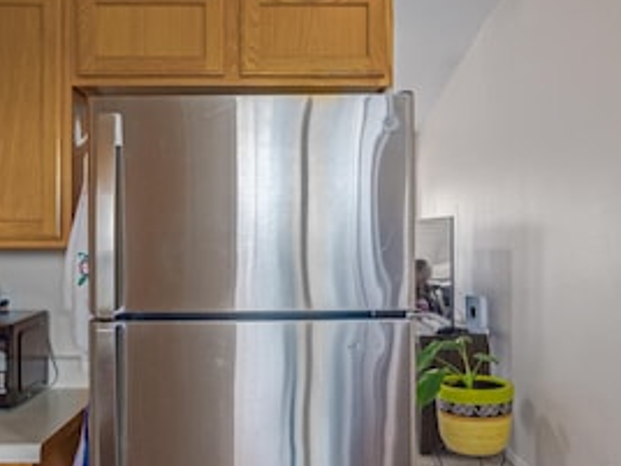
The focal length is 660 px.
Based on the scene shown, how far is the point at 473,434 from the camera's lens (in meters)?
3.51

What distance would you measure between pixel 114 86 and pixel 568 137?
221 centimetres

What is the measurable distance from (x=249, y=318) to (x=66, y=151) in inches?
36.2

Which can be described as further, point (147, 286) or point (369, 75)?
point (369, 75)

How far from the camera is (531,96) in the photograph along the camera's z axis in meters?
3.79

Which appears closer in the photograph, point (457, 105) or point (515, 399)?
point (515, 399)

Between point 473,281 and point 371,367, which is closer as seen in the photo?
point 371,367

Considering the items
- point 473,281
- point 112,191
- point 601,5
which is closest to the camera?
point 112,191

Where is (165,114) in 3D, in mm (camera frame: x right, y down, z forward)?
(-341, -276, 1544)

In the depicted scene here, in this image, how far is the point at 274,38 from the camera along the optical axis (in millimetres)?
2126

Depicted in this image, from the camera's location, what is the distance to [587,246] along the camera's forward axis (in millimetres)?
3075

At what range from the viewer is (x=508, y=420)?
3.54 metres

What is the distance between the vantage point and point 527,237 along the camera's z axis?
151 inches

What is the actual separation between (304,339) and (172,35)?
1.12 m

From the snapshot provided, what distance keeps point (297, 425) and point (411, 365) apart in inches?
12.1

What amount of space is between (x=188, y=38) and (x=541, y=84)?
227cm

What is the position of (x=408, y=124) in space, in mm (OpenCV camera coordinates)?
(234, -260, 1600)

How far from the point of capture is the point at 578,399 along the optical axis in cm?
318

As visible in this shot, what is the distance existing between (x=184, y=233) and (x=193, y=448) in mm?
510

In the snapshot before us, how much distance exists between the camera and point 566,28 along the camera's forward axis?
333cm

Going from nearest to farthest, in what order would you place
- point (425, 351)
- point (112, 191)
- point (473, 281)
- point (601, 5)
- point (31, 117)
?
point (112, 191) → point (31, 117) → point (601, 5) → point (425, 351) → point (473, 281)

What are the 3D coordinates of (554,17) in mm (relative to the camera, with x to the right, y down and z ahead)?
(1259, -1112, 3477)

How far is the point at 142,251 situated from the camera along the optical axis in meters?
1.54
